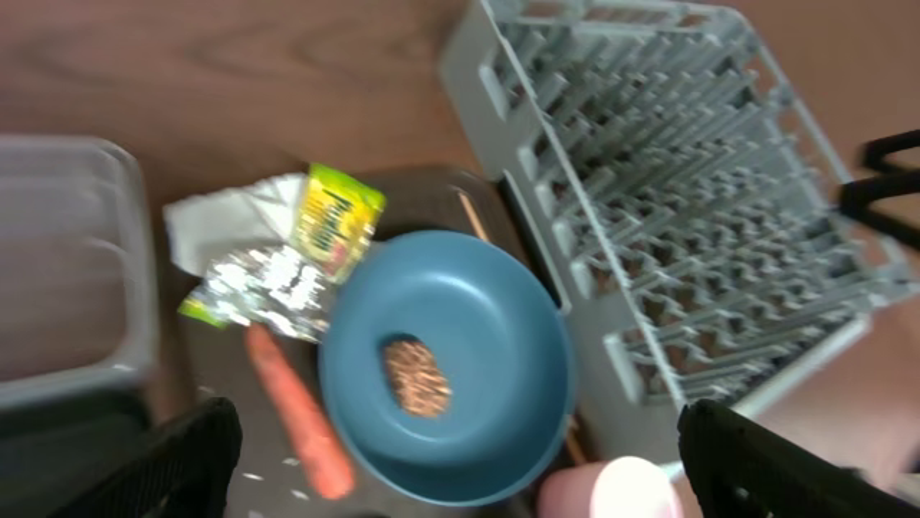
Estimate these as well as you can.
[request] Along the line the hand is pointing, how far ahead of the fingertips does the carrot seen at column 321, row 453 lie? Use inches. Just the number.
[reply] 5.8
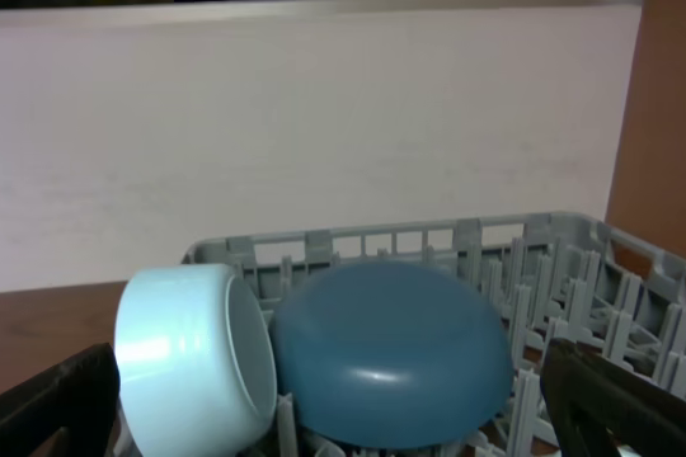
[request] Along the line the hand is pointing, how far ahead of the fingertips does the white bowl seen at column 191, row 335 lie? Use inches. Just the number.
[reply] 3.1
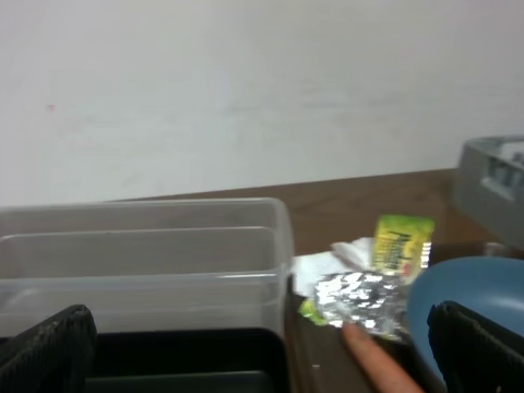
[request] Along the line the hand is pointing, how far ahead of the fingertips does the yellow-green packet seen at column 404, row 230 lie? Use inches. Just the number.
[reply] 9.4
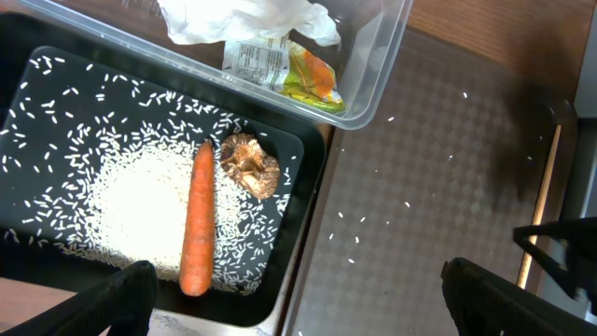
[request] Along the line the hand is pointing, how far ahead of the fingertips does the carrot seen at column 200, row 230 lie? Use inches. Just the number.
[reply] 5.5
